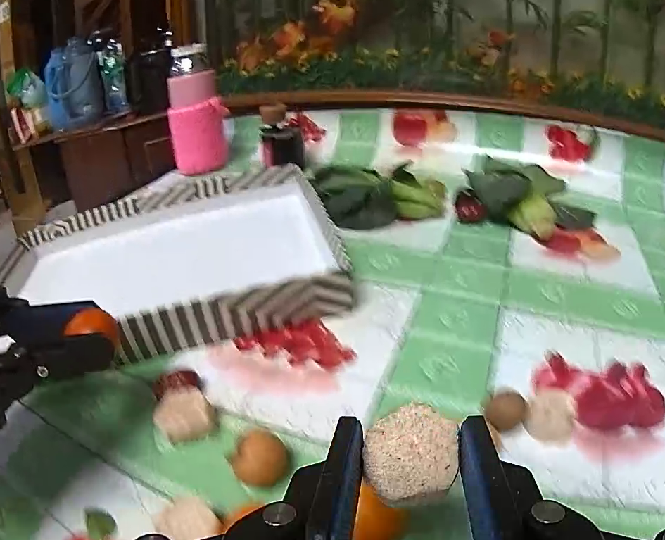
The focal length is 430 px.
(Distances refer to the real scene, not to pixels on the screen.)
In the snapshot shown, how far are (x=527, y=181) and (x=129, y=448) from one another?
15.19 inches

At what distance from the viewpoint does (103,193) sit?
1.543 meters

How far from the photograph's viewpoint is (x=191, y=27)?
52.17 inches

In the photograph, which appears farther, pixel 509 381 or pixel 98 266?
pixel 98 266

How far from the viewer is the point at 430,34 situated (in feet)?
3.820

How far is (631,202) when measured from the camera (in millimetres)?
436

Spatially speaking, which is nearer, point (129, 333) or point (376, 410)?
point (376, 410)

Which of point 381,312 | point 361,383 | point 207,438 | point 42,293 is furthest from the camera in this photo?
point 42,293

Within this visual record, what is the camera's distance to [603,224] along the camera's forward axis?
40.1 centimetres

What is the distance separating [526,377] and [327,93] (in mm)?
1187

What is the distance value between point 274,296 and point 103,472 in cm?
14.8

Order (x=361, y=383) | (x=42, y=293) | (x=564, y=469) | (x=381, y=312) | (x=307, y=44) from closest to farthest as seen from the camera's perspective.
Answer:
(x=564, y=469)
(x=361, y=383)
(x=381, y=312)
(x=42, y=293)
(x=307, y=44)

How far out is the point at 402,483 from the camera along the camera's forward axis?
0.102 meters

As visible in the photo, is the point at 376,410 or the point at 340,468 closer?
the point at 340,468

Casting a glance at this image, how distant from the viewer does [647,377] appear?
8.44 inches

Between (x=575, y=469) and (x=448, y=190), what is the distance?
365 millimetres

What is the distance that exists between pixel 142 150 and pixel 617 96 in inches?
62.18

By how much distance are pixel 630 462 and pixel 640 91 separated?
4.265 feet

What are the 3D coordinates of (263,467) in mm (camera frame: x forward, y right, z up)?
(176, -33, -85)

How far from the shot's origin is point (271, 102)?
1308 millimetres

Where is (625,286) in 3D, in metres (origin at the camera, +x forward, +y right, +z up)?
(0.300, 0.239, -0.008)

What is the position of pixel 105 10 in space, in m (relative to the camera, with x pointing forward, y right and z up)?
(1.524, -1.078, 1.196)

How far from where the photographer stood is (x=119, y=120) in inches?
55.87
